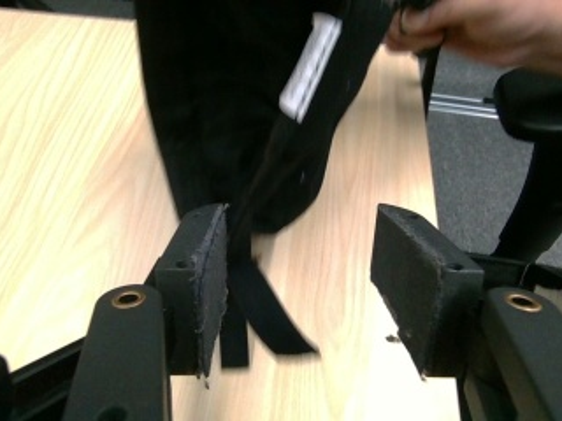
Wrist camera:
What's the depth to the point at (83,255)?
Options: 51.8 cm | 12.9 cm | 103.9 cm | 25.8 cm
25.8 cm
Where along the depth axis is the point at (46,290), counting from the camera?
Options: 14.3 cm | 41.4 cm | 24.3 cm | 8.4 cm
24.3 cm
Tell me which of the point at (71,318) and the point at (79,132) sits nearer to the lens.
Options: the point at (79,132) | the point at (71,318)
the point at (71,318)
How far is the point at (299,264) from me, looking through this camera?
Options: 13.2 cm | 26.3 cm | 37.2 cm | 18.6 cm
26.3 cm
What's the depth to the point at (432,165)?
Options: 124.0 cm | 203.3 cm
124.0 cm
